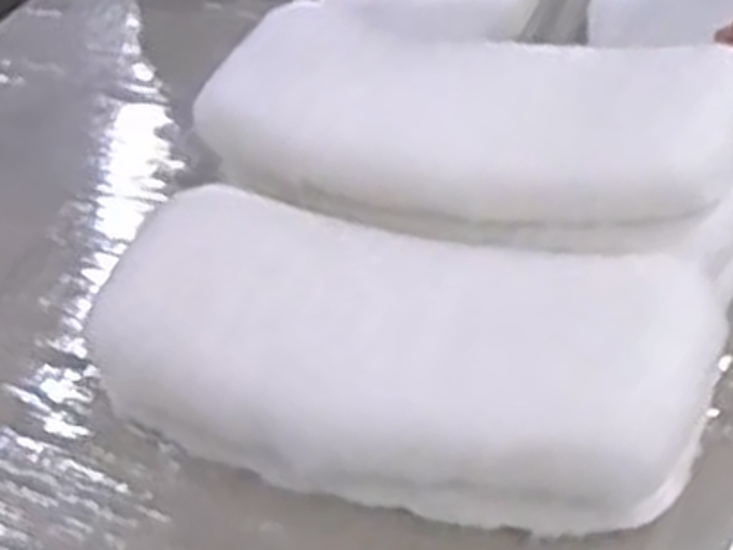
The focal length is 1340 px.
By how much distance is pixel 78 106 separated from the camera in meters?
1.46

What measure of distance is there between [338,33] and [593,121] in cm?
24.0

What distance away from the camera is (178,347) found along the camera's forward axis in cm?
102.0

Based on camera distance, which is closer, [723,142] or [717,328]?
[717,328]

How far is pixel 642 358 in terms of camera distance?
0.94m

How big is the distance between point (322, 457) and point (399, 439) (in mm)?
61

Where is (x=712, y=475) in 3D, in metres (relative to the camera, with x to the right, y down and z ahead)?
(0.269, 0.157, 1.064)

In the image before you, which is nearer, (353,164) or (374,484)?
(374,484)

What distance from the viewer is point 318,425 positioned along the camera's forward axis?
0.96 metres

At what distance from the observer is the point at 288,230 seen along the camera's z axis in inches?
42.38

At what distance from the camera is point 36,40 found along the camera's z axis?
160.7 centimetres

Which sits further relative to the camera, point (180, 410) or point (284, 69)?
point (284, 69)

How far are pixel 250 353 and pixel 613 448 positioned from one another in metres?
0.27

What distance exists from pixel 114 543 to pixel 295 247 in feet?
0.89

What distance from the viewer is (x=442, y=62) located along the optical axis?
1114 millimetres

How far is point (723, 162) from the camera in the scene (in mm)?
1068

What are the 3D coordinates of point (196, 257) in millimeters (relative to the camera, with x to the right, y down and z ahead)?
(-134, -13, 1051)

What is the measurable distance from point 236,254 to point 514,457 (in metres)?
0.28

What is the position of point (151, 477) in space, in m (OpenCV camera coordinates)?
(-0.163, 0.153, 1.007)

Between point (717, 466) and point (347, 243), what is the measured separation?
34.0cm

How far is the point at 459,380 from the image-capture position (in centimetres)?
95.6
